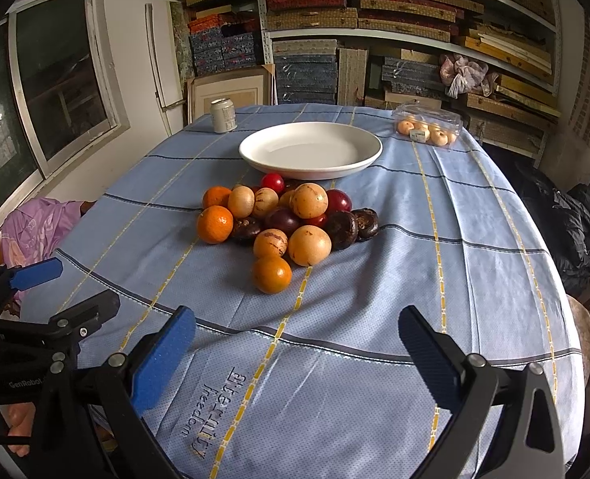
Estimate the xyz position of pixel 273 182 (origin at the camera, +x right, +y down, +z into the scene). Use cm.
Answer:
(-3.0, -7.8, 32.9)

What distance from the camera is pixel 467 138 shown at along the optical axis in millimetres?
508

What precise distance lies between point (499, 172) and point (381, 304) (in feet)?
1.505

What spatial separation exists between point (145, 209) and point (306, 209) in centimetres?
29.9

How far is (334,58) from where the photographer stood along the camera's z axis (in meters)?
1.149

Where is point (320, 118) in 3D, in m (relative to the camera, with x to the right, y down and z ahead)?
(0.072, -0.340, 0.629)

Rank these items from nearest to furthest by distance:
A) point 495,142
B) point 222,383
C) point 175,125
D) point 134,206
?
1. point 222,383
2. point 134,206
3. point 495,142
4. point 175,125

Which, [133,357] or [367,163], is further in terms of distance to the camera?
[367,163]

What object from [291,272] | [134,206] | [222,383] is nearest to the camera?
[222,383]

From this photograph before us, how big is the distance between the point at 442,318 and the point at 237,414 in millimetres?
209

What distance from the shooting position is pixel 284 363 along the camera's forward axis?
18.9cm

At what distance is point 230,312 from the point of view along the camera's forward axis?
0.233m

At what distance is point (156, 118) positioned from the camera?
1.308 m

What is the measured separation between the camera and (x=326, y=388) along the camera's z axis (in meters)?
0.174

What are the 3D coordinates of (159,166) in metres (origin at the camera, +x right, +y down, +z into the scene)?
(-0.309, -0.168, 0.485)

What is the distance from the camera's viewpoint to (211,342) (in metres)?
0.206

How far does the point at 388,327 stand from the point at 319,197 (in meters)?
0.155

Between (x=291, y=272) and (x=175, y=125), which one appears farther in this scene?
(x=175, y=125)

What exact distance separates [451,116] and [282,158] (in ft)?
1.438

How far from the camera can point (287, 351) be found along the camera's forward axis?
19.6 centimetres

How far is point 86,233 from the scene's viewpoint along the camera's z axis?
1.116ft

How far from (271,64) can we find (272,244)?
144.2cm
